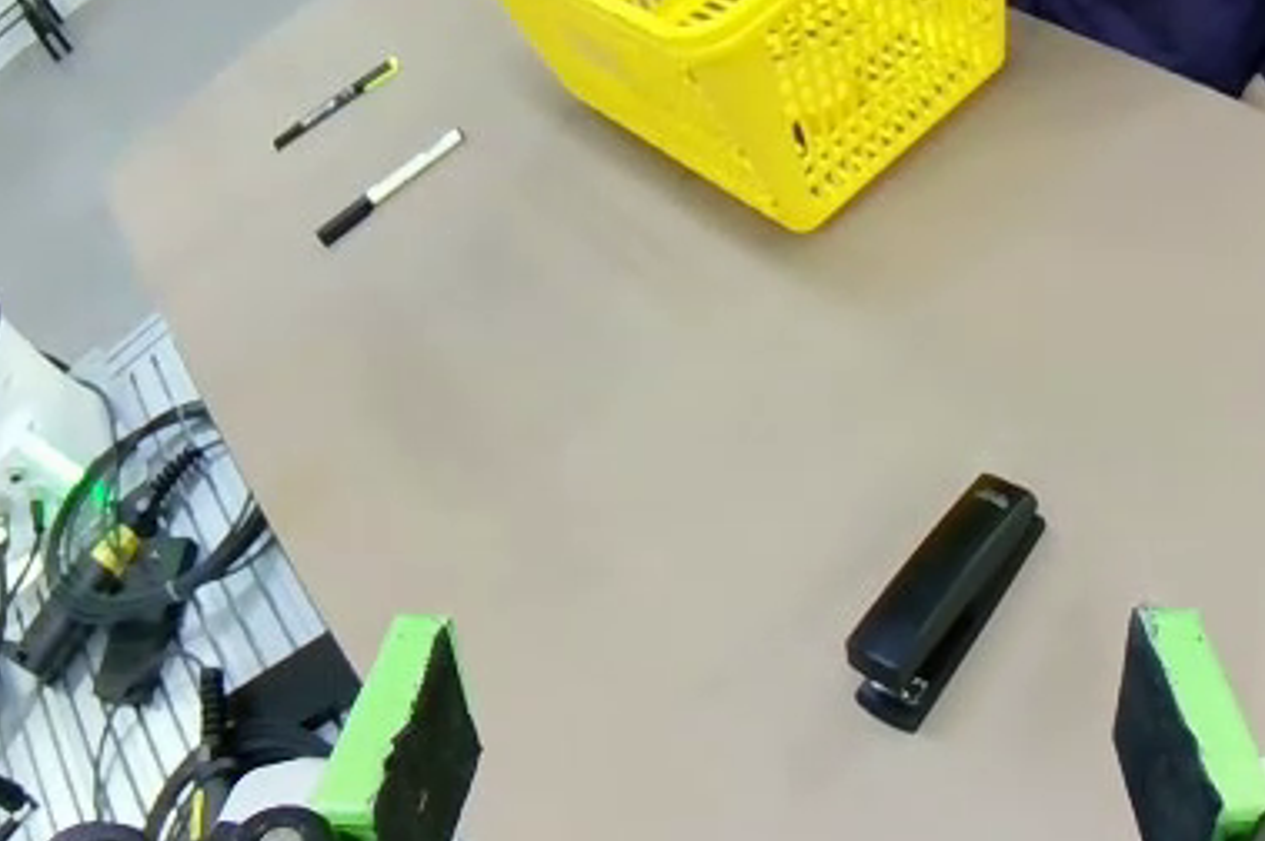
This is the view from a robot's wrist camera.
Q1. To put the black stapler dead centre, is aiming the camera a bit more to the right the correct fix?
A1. Yes

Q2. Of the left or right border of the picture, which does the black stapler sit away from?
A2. Left

